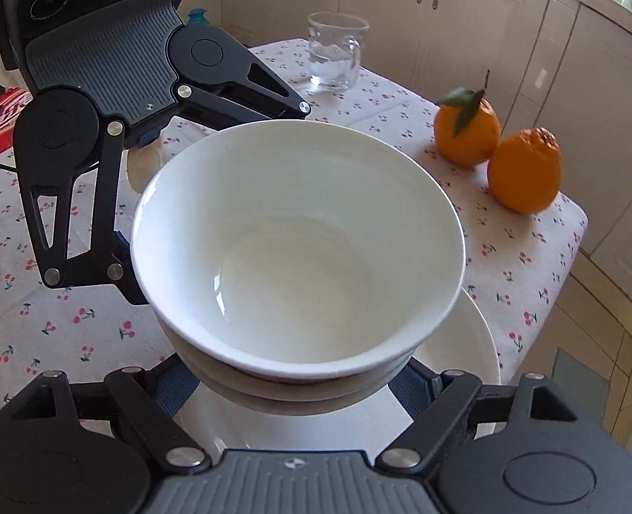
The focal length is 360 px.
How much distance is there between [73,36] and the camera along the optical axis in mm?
110

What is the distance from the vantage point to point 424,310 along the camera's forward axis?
0.102 metres

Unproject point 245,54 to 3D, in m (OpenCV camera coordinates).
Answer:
(-0.036, -0.109, 0.172)

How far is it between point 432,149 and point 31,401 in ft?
1.383

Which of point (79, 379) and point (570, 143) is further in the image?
point (570, 143)

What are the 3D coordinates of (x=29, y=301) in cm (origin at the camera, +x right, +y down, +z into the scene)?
(-23.0, 3.4, 22.7)

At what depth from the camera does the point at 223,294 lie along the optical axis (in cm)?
12.9

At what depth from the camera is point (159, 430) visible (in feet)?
0.199

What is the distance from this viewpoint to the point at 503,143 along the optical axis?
327mm

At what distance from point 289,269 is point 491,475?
10.4 centimetres

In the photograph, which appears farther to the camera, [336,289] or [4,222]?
[4,222]

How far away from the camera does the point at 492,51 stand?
873 millimetres

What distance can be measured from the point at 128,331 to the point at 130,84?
0.166 m

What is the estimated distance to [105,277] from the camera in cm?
13.2

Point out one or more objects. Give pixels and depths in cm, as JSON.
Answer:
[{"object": "cherry-print tablecloth", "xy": [62, 323], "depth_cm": 22.2}]

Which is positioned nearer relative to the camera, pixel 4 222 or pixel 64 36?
pixel 64 36

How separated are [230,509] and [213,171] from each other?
0.112m

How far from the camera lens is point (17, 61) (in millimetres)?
100
